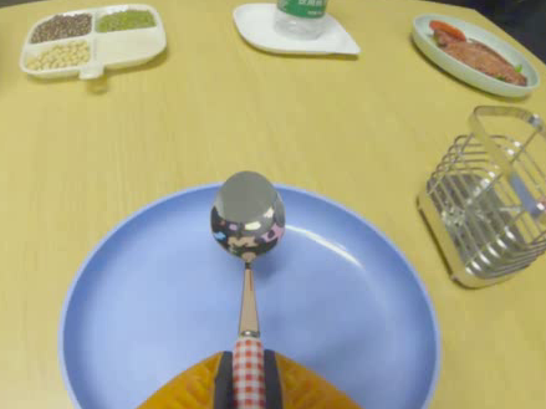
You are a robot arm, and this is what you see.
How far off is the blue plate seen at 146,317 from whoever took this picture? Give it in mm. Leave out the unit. 212
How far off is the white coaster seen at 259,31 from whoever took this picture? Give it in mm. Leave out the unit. 447
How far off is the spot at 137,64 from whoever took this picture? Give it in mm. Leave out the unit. 362
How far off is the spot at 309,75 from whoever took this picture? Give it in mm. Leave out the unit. 409
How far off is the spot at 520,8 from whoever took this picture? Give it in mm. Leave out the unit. 750
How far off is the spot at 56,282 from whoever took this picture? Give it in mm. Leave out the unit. 222
